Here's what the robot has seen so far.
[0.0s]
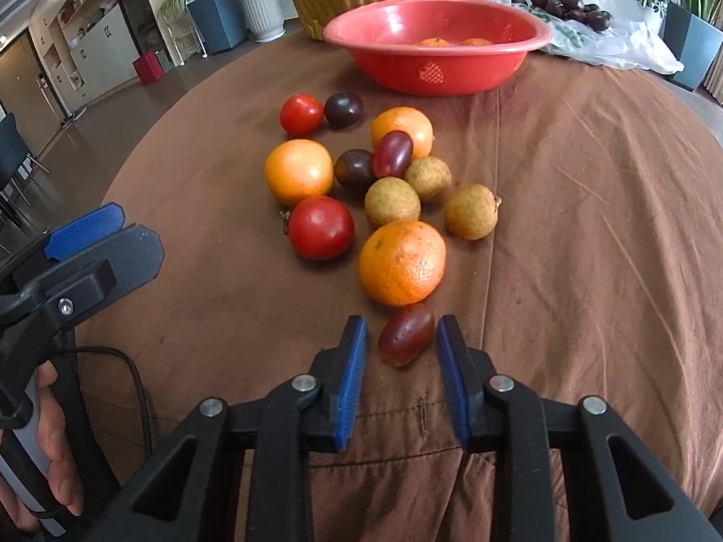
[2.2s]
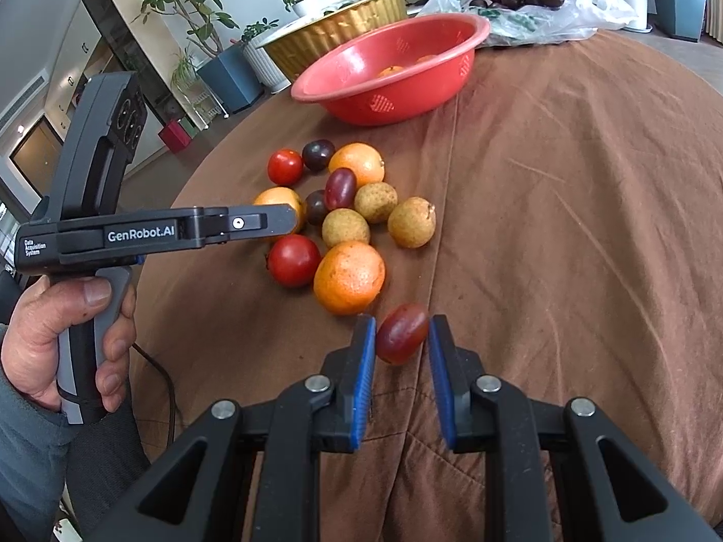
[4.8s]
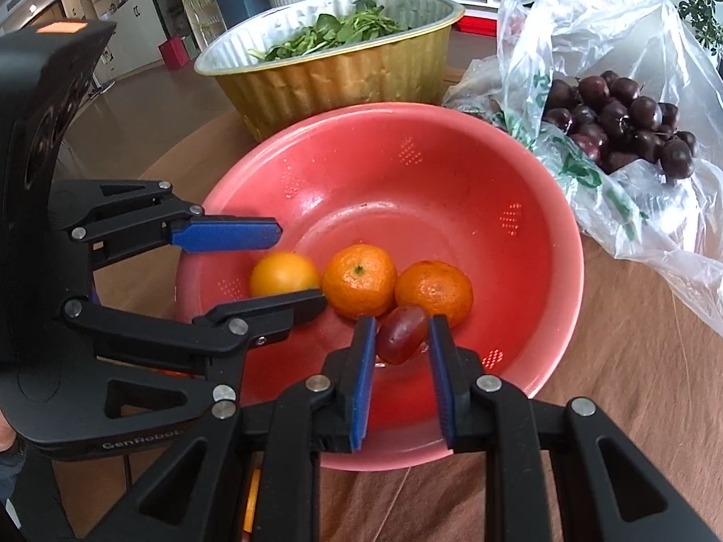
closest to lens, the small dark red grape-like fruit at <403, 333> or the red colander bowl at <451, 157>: the small dark red grape-like fruit
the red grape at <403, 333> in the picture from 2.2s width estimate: 1.9 cm
